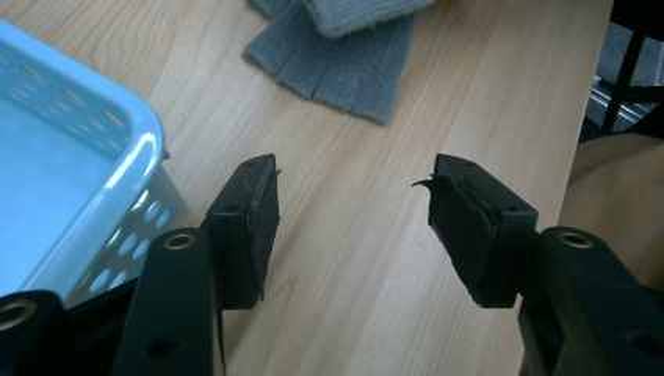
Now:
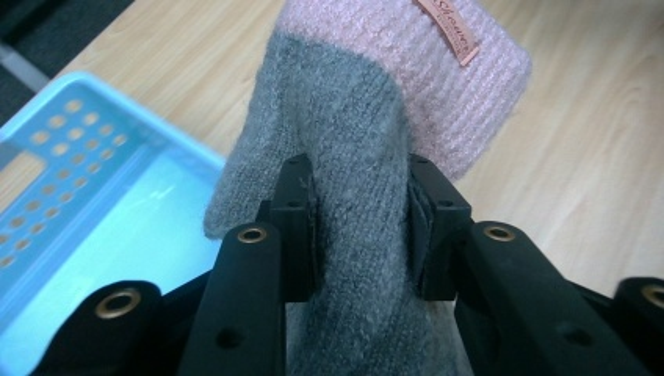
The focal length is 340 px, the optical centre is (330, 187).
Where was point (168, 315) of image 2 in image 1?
on the gripper
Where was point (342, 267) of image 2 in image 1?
moved
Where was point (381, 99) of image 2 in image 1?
moved
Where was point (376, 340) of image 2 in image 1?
out of view
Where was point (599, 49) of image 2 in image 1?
out of view
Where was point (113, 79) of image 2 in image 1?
out of view
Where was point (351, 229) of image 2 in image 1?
moved
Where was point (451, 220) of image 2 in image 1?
on the gripper
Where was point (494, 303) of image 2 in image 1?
on the gripper
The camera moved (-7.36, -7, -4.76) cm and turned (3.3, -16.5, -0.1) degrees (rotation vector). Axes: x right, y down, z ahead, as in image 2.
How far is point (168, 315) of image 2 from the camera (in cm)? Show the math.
Same point in image 1: it moves with the camera, so can't triangulate
Estimated depth: about 6.4 cm
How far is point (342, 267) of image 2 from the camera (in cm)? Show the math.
Same point in image 1: it moved, so can't triangulate
Estimated depth: about 8.2 cm
